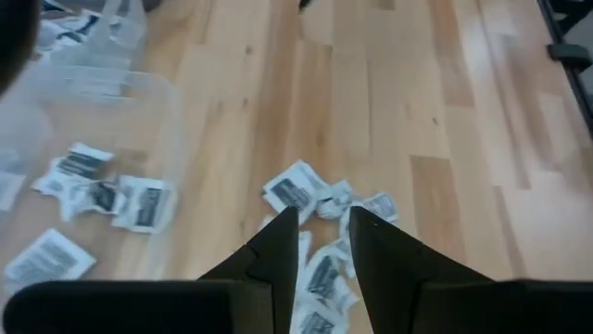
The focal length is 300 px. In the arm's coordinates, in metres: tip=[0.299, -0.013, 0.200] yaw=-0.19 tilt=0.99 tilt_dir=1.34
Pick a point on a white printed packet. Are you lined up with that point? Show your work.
White printed packet: at (145, 216)
Going straight down, the gripper lands at: (299, 316)
Error right in the picture ≈ -0.135 m
Error up in the picture ≈ 0.071 m
Picture right, in the arm's axes = (cos(yaw), sin(yaw)) = (cos(-0.19), sin(-0.19)) = (0.982, -0.189)
Picture up, in the arm's axes = (-sin(yaw), cos(yaw)) = (0.189, 0.982)
Move = error right × picture right + error up × picture up = -0.135 × (0.982, -0.189) + 0.071 × (0.189, 0.982) = (-0.119, 0.095) m
Target = tip + move = (0.299, -0.013) + (-0.119, 0.095) = (0.180, 0.082) m
Distance to move = √((-0.119)² + 0.095²) = 0.152 m
Lined up (within 0.02 m)? 0.152 ≥ 0.02, so no
